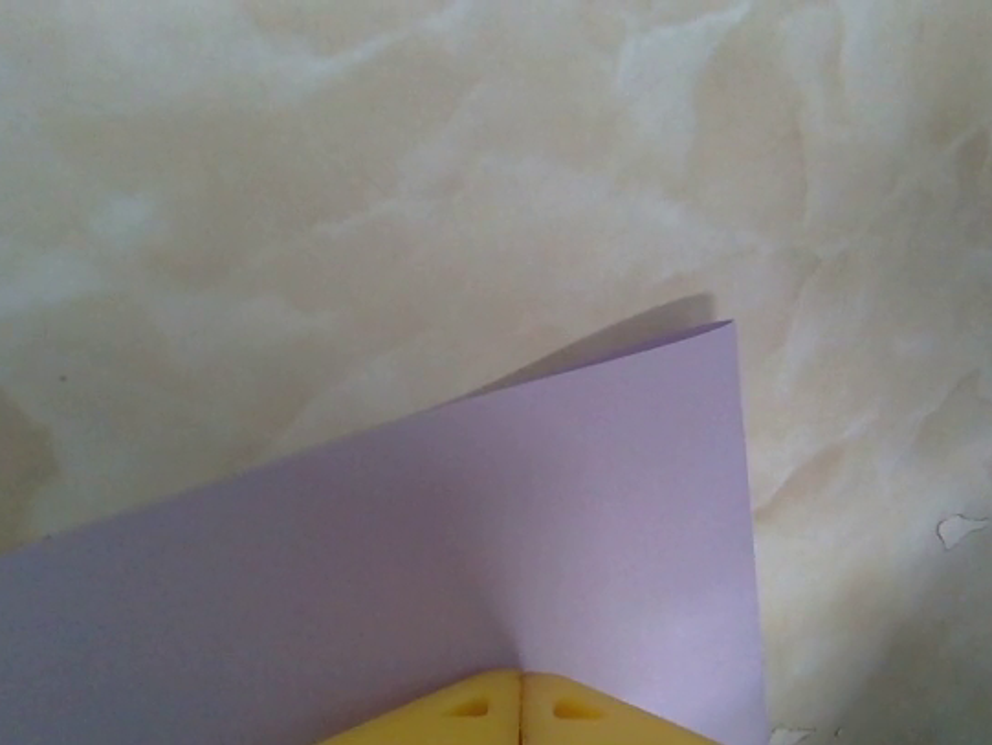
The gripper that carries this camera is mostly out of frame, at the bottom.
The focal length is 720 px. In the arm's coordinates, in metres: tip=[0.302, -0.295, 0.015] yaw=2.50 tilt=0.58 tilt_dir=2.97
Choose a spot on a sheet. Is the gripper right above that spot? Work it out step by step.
Sheet: pixel (398, 551)
Going straight down, the gripper lands at: (516, 705)
Offset right in the picture ≈ -0.016 m
Offset up in the picture ≈ 0.024 m
Picture right, in the arm's axes = (cos(yaw), sin(yaw)) = (cos(2.50), sin(2.50)) = (-0.801, 0.598)
Picture up, in the arm's axes = (-sin(yaw), cos(yaw)) = (-0.598, -0.801)
Move = offset right × picture right + offset up × picture up = -0.016 × (-0.801, 0.598) + 0.024 × (-0.598, -0.801) = (-0.002, -0.029) m
Goal = tip + move = (0.302, -0.295) + (-0.002, -0.029) = (0.300, -0.324) m
Length of the move = √((-0.002)² + (-0.029)²) = 0.029 m
Lined up (within 0.02 m)? 0.029 ≥ 0.02, so no
